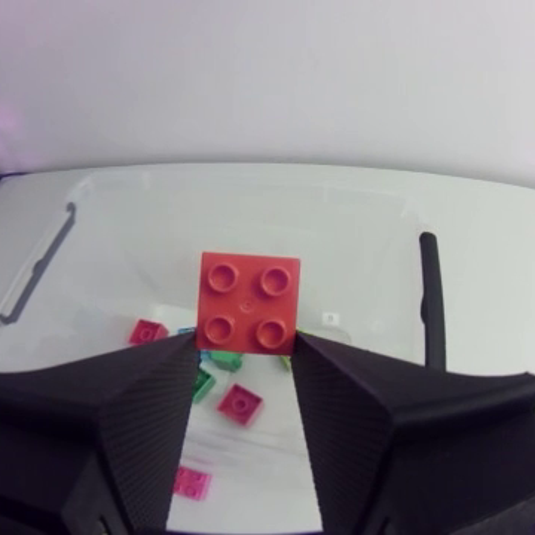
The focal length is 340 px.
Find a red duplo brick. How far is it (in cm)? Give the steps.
Pixel: (250, 302)
Edges: (197, 300), (298, 307)
Size in pixels = √((298 - 197)² + (307 - 300)²) = 101 px
Physical size ≈ 3.1 cm
Depth = focal length · physical size / size in pixels = 340 · 3.1 / 101 = 10.4 cm
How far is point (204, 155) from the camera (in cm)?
56.1
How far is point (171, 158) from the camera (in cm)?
57.9
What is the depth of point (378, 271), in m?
0.262
